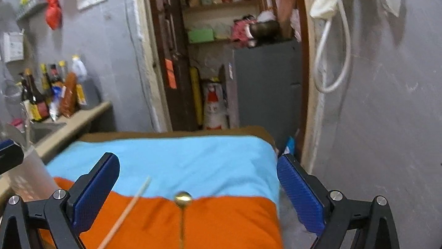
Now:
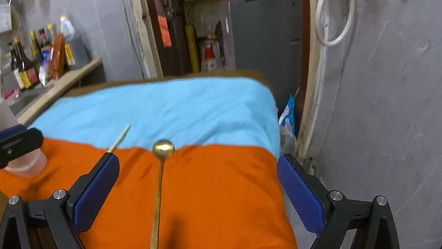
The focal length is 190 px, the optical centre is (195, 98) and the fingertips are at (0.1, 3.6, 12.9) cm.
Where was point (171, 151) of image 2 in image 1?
[190, 202]
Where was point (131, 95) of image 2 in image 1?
[148, 148]
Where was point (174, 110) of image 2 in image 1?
[190, 166]
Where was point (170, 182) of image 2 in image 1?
[191, 227]
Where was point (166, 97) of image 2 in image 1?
[181, 153]
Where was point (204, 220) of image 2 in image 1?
out of view
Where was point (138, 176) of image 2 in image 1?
[163, 221]
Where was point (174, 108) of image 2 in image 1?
[190, 164]
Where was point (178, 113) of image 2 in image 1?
[193, 168]
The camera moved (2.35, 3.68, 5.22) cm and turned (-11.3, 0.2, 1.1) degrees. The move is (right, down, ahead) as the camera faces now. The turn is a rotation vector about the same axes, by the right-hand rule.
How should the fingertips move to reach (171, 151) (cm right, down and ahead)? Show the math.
In image 1: (190, 202)
Lens distortion: significant, but it mostly cancels in the depth
Corrected for the turn = (190, 202) rotated by (11.3, -0.2, -1.1) degrees = (191, 158)
Parallax in x = 191 - 171 = 20 px
Pixels from centre = 191 - 195 = -4 px
Depth = (focal length * move right - pixels from centre * move ahead) / parallax = (190 * 2.35 - (-4) * 5.22) / 20 = (446.5 - (-20.88)) / 20 = 467.38 / 20 = 23.4 cm
Right of the camera ~ -3.1 cm
Down from the camera ~ 6.7 cm
From the fingertips = (right, down, depth) - fingertips = (-3.1, 6.7, 23.4) - (0.1, 3.6, 12.9) = (-3.2, 3.1, 10.5) cm
Would closing now pinch that exact spot? no
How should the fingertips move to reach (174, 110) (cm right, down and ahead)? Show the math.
In image 1: (190, 166)
Lens distortion: small
Corrected for the turn = (190, 166) rotated by (11.3, -0.2, -1.1) degrees = (190, 126)
Parallax in x = 190 - 174 = 16 px
Pixels from centre = 190 - 195 = -5 px
Depth = (focal length * move right - pixels from centre * move ahead) / parallax = (190 * 2.35 - (-5) * 5.22) / 16 = (446.5 - (-26.1)) / 16 = 472.6 / 16 = 29.5 cm
Right of the camera = (x - centre x) * depth / focal length = (174 - 195) * 29.5 / 190 = -3.3 cm
Down from the camera = (y - centre y) * depth / focal length = (110 - 98) * 29.5 / 190 = 1.9 cm
From the fingertips = (right, down, depth) - fingertips = (-3.3, 1.9, 29.5) - (0.1, 3.6, 12.9) = (-3.4, -1.7, 16.6) cm
Would closing now pinch that exact spot? no
